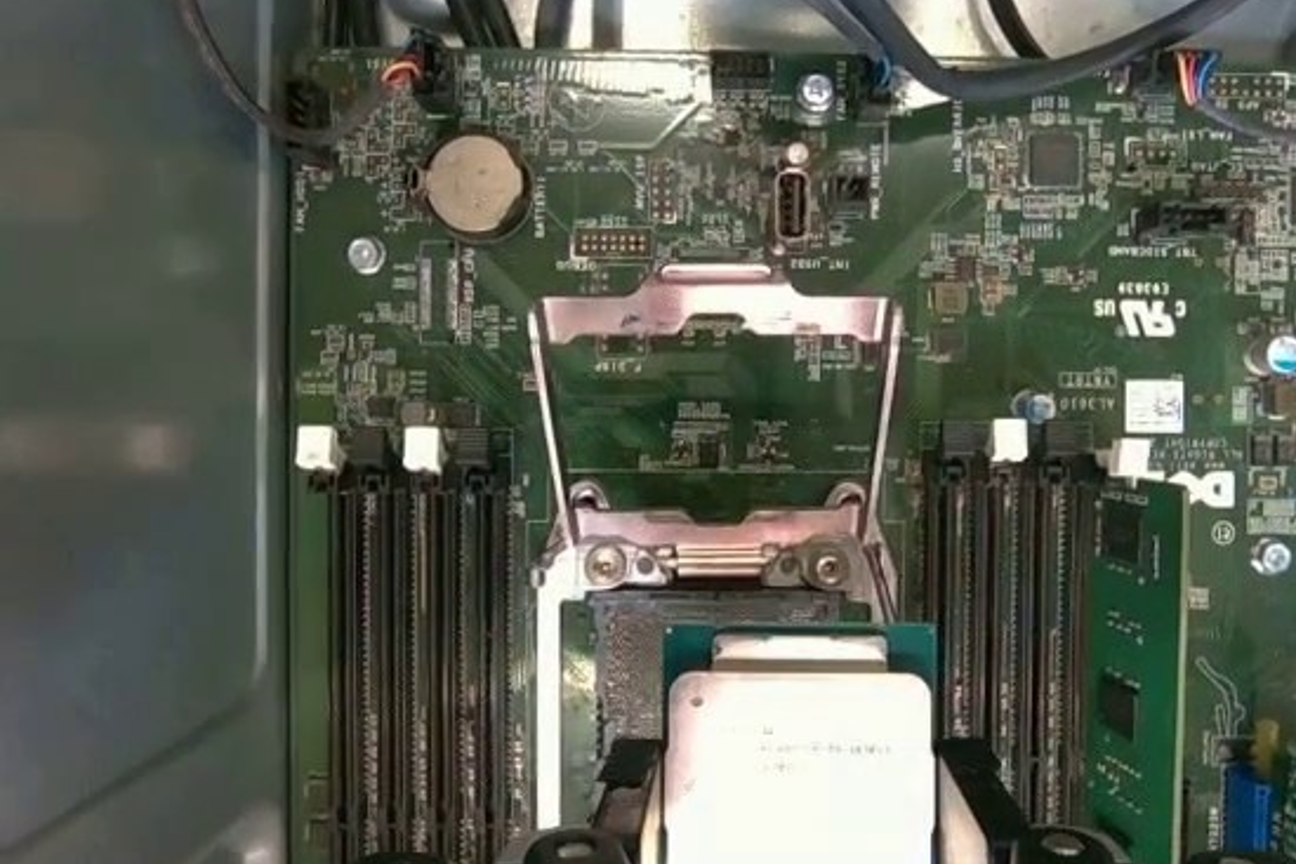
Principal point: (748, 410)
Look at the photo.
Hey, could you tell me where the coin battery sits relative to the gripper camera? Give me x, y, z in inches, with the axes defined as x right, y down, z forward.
(-2.2, -1.8, 7.5)
